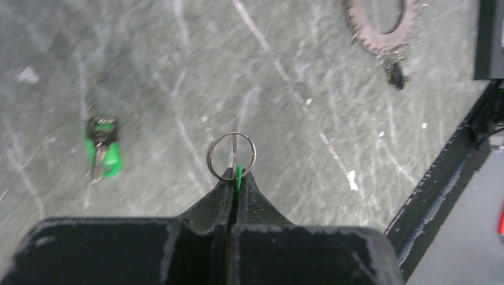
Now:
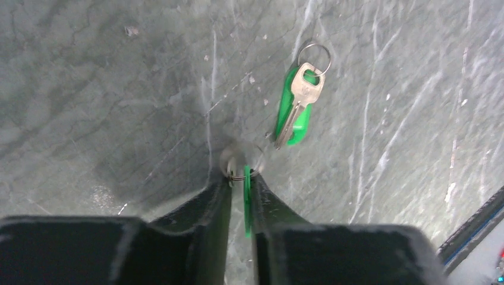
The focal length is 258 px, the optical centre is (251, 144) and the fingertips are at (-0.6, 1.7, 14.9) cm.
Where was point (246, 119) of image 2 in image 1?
[59, 166]
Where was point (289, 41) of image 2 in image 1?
[75, 107]
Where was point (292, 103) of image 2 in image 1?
[95, 146]
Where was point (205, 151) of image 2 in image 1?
[30, 196]
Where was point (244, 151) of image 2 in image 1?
[69, 189]
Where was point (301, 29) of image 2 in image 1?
[82, 96]
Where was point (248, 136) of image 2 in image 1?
[68, 177]
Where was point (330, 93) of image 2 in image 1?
[135, 131]
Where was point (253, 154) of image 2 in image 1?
[79, 189]
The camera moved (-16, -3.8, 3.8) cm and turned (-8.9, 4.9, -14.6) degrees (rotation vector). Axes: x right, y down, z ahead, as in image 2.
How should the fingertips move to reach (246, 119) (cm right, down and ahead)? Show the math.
In image 1: (59, 166)
Lens distortion: small
Corrected for the turn = (59, 166) rotated by (8.9, -4.9, 14.6) degrees = (25, 70)
Disparity in x = 25 - 246 = -221 px
Pixels from centre = 25 - 251 = -226 px
Depth = (focal length × move right - pixels from centre × move ahead) / disparity = (258 × (-16) - (-226) × 3.8) / (-221) = (-4128 - (-858.8)) / (-221) = -3269.2 / (-221) = 14.8 cm
Right of the camera = (x - centre x) × depth / focal length = (246 - 251) × 14.8 / 258 = -0.3 cm
Down from the camera = (y - centre y) × depth / focal length = (119 - 144) × 14.8 / 258 = -1.4 cm
Offset = (right, down, depth) - fingertips = (-0.3, -1.4, 14.8) - (-0.6, 1.7, 14.9) = (0.3, -3.1, -0.1) cm
Between the fingers? no
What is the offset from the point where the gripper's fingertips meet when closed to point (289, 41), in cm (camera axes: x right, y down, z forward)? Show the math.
In image 1: (75, 107)
Lens distortion: small
Corrected for the turn = (75, 107) rotated by (8.9, -4.9, 14.6) degrees = (53, 9)
Disparity in x = 53 - 289 = -236 px
Pixels from centre = 53 - 251 = -198 px
Depth = (focal length × move right - pixels from centre × move ahead) / disparity = (258 × (-16) - (-198) × 3.8) / (-236) = (-4128 - (-752.4)) / (-236) = -3375.6 / (-236) = 14.3 cm
Right of the camera = (x - centre x) × depth / focal length = (289 - 251) × 14.3 / 258 = 2.1 cm
Down from the camera = (y - centre y) × depth / focal length = (41 - 144) × 14.3 / 258 = -5.7 cm
Offset = (right, down, depth) - fingertips = (2.1, -5.7, 14.3) - (-0.6, 1.7, 14.9) = (2.7, -7.4, -0.6) cm
Between the fingers? no
